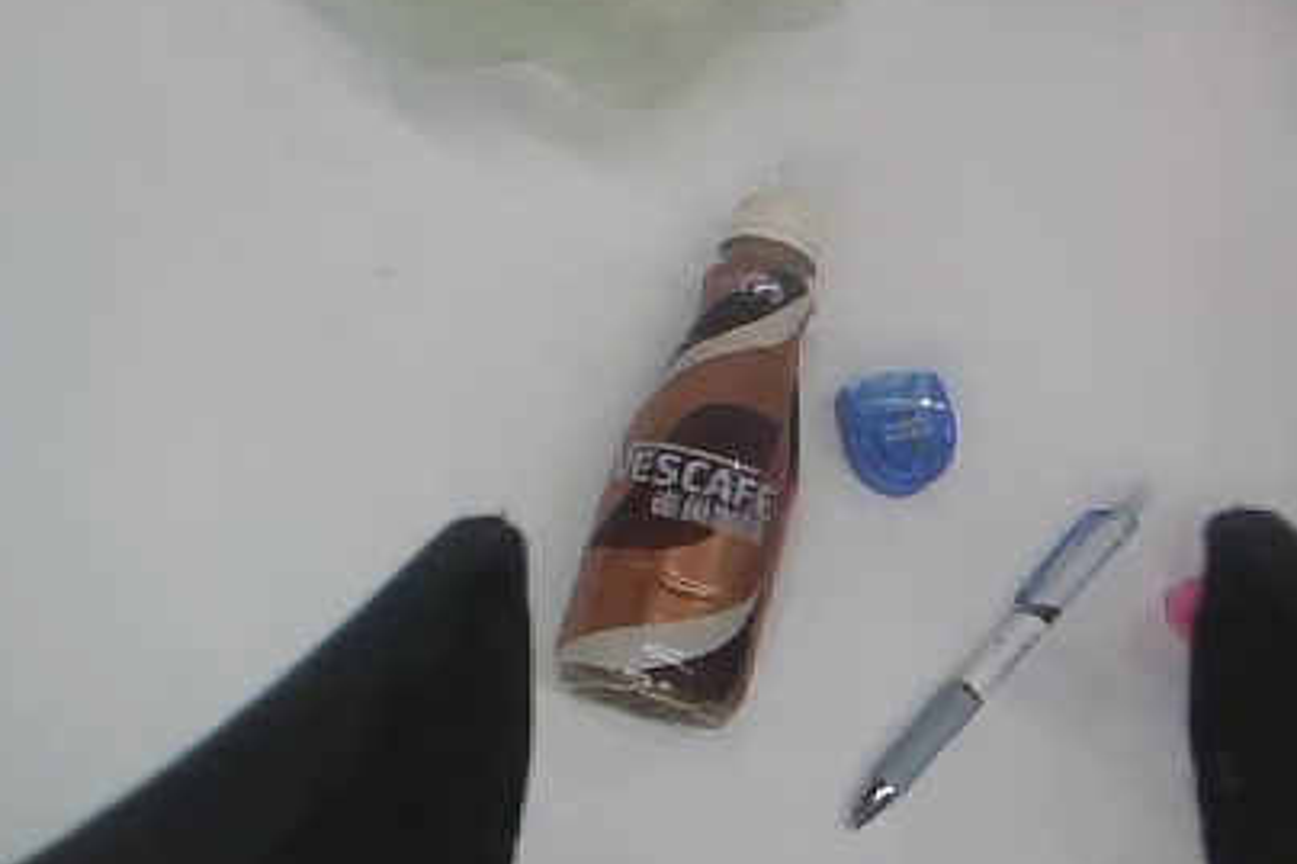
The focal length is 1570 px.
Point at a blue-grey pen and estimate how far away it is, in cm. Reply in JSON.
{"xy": [1096, 534], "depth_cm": 53.3}
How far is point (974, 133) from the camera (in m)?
0.588
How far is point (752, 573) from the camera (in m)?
0.458
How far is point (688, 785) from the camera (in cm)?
48.4
